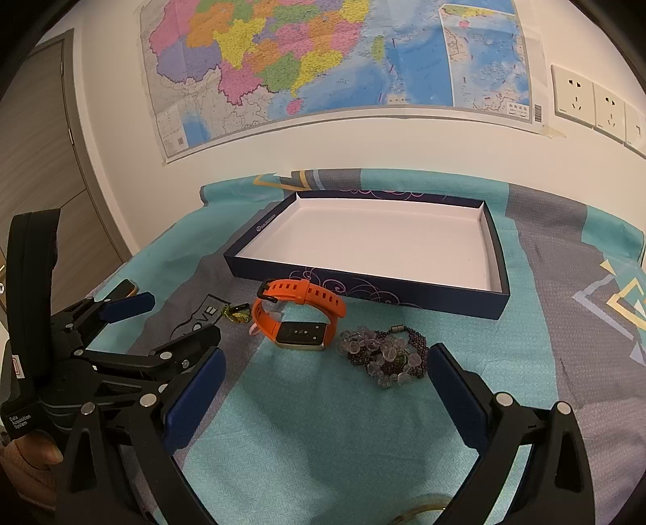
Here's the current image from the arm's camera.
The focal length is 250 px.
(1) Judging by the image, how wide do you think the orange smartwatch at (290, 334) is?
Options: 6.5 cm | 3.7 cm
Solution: 6.5 cm
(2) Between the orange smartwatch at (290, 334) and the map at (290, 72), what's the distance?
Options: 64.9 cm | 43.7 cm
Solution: 43.7 cm
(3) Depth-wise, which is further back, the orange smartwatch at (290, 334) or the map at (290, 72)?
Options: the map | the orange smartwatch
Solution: the map
